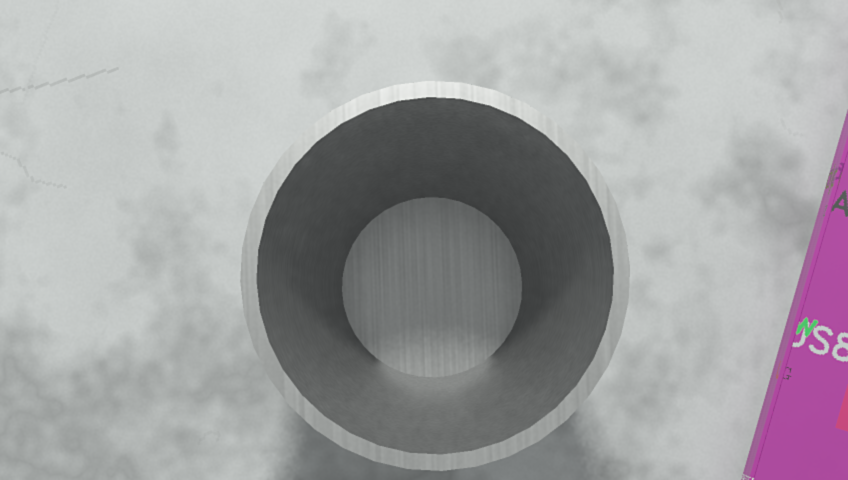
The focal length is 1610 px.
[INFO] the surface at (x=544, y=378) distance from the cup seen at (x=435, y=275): 8 centimetres
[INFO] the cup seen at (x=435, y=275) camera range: 40 centimetres
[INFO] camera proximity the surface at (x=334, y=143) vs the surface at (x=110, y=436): the surface at (x=334, y=143)
